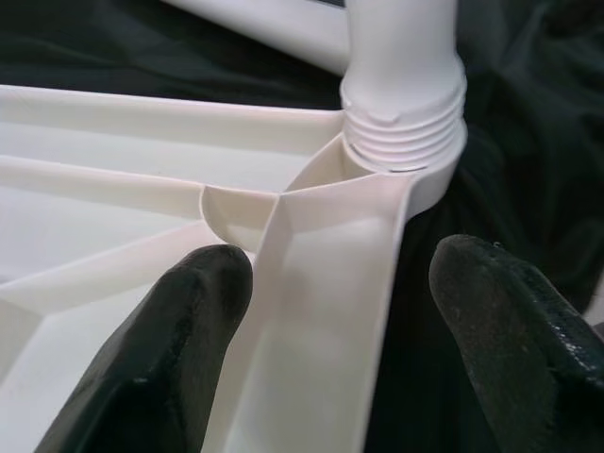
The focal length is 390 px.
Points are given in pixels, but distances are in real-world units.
How far would I have to move to get from the spot at column 581, row 327 to the spot at column 327, row 248 in a straight line? Roughly is fine. Reply in plain English.
The distance is about 4 inches.
the spot at column 197, row 309 or the spot at column 118, row 267 nearer to camera
Reply in plain English.
Looks like the spot at column 197, row 309.
So how far is the spot at column 197, row 268 from the spot at column 118, row 267? Roughly is fine. Reply in plain English.
It comes to 4 inches.
Along the viewing direction, how far away is the spot at column 236, row 72? Roughly is fine. Reply in plain English.
I'd estimate 10 inches.
Between the spot at column 496, row 165 and the spot at column 197, row 309, how far is it? Roughly is fine. Reply in plain English.
Estimated: 6 inches.
Need depth of the spot at column 496, row 165 from the camera. Roughly is fine. Reply in plain English.
It's roughly 7 inches from the lens.
Depth of the spot at column 197, row 268 from the viewer? Roughly is fine. Reply in plain English.
Its depth is about 3 inches.
